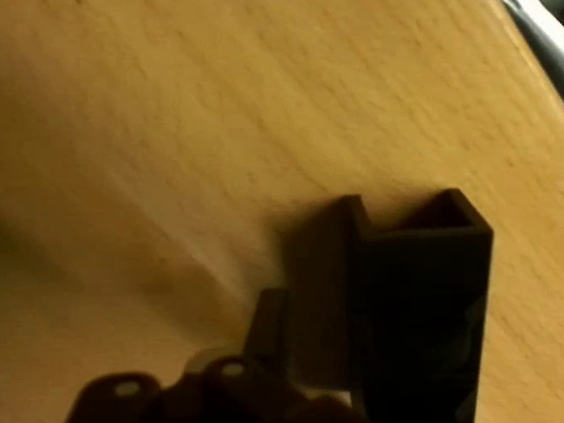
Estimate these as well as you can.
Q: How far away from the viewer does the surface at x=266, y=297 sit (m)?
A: 0.149 meters
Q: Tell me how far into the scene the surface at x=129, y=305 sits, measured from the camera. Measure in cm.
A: 19.3 centimeters
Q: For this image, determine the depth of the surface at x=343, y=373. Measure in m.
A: 0.207 meters
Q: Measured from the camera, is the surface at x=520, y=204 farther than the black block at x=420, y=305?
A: yes
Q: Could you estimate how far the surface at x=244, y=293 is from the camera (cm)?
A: 19.3 centimeters
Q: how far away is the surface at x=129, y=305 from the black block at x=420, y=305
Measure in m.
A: 0.093 meters
